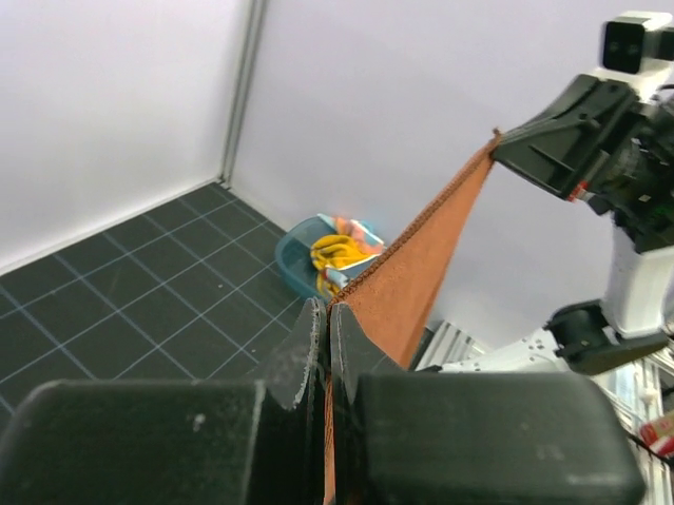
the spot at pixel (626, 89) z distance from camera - 32.8 cm
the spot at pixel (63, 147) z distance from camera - 73.2 cm
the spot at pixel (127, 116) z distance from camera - 80.9 cm
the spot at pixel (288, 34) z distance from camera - 91.0 cm
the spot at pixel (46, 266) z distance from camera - 78.7 cm
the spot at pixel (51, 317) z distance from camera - 71.8 cm
